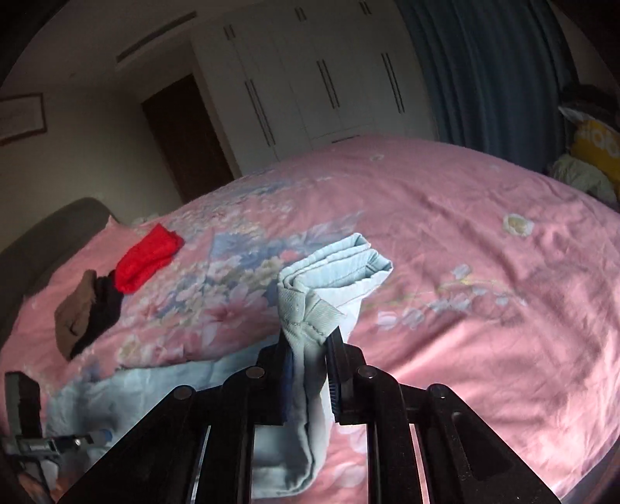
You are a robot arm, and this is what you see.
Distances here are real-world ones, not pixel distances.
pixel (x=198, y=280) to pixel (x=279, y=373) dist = 41.1 cm
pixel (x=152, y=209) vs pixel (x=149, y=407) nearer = pixel (x=149, y=407)
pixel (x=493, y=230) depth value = 27.2 cm
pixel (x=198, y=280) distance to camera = 43.5 cm
